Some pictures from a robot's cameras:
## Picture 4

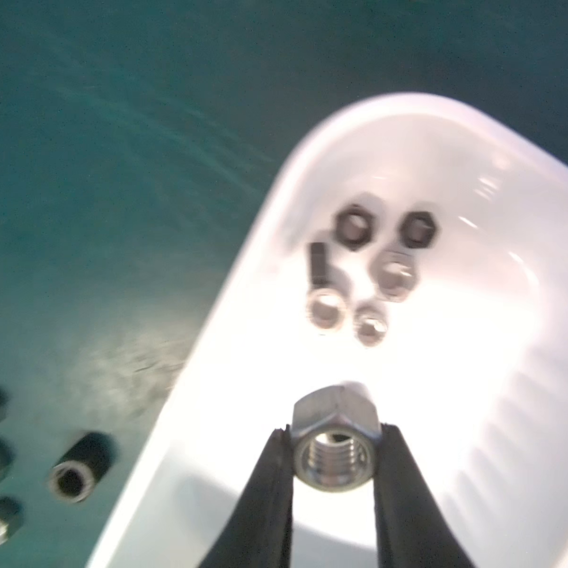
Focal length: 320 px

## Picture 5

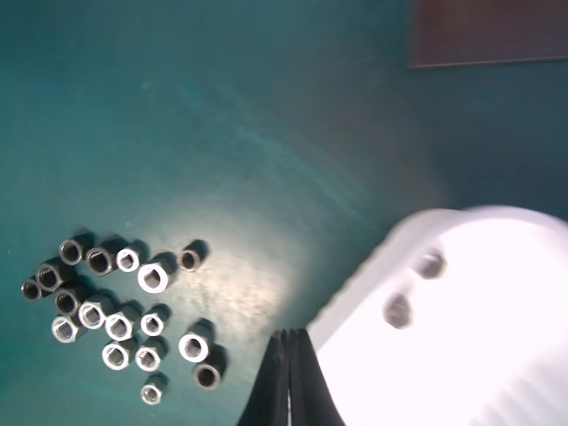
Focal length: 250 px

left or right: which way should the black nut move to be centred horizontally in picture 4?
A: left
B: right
A
